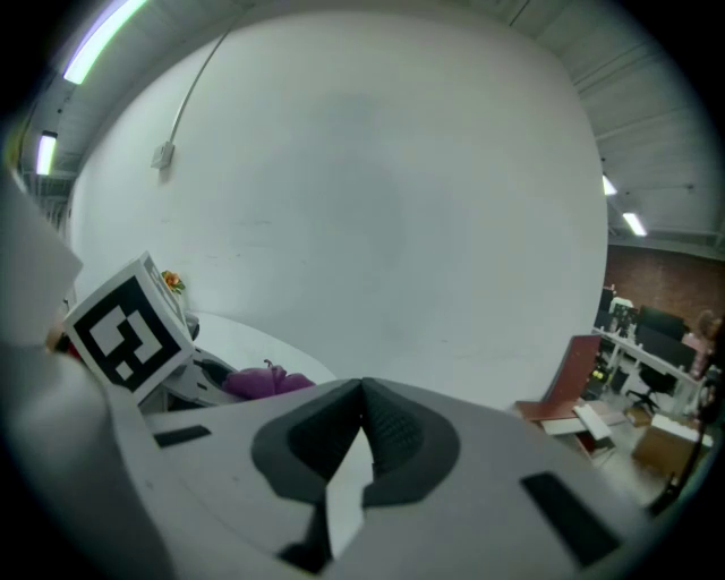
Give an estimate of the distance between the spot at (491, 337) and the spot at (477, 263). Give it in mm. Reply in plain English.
Straight-line distance, the spot at (491, 337) to the spot at (477, 263): 233 millimeters.
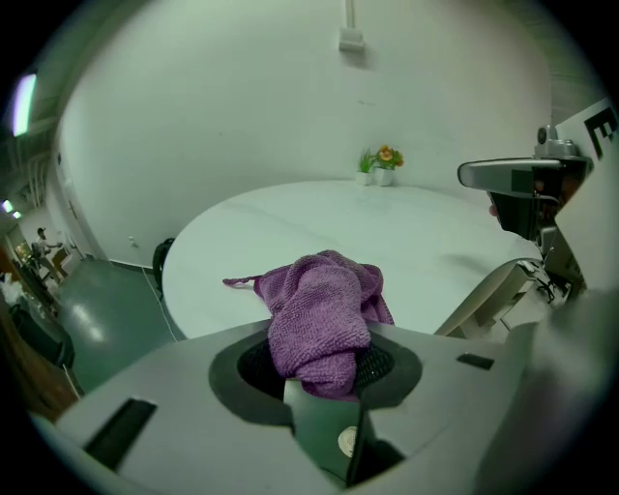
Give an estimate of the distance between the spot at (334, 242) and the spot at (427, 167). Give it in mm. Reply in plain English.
Straight-line distance, the spot at (334, 242) to the spot at (427, 167): 699 millimeters.
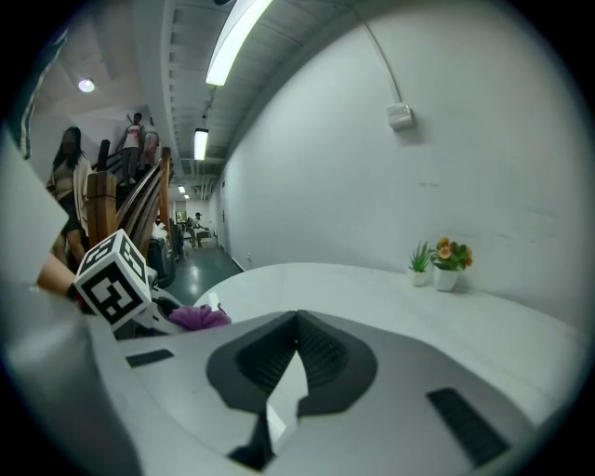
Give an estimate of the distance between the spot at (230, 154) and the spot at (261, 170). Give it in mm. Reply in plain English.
Straight-line distance, the spot at (230, 154) to the spot at (261, 170): 1860 millimeters.
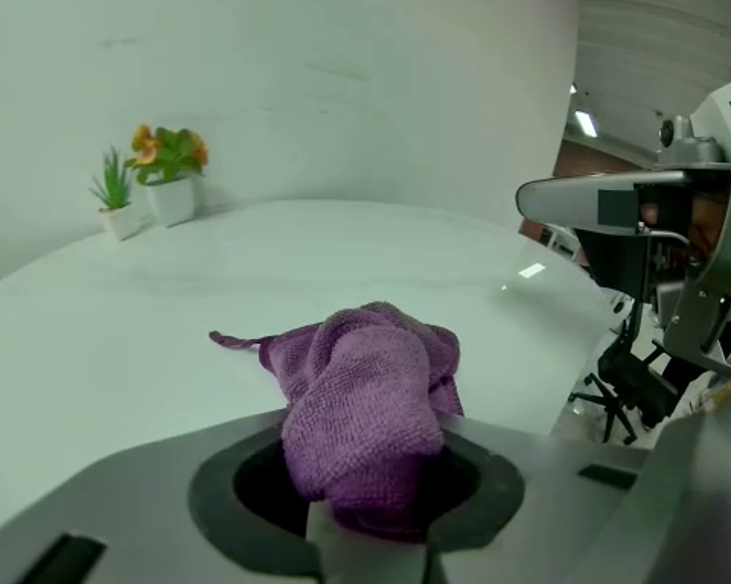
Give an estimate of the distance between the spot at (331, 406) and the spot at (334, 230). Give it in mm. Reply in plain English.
Straight-line distance, the spot at (331, 406) to the spot at (334, 230): 299 millimeters.
